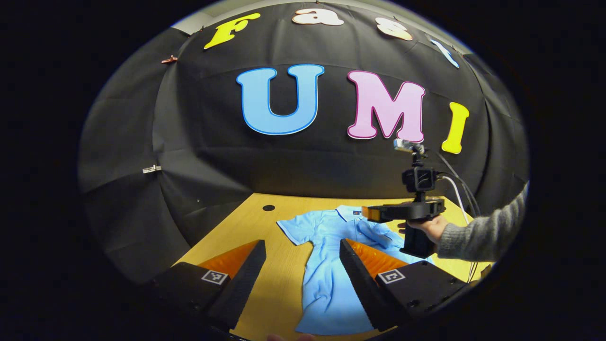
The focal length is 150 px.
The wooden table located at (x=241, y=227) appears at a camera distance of 457 mm.
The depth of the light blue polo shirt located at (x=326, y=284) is 232 mm.
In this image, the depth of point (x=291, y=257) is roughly 331 mm.
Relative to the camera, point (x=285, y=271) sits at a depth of 277 mm.
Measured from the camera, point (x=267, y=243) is 386 mm away.
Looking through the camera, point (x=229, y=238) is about 386 mm away.
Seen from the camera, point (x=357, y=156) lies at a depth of 556 mm.
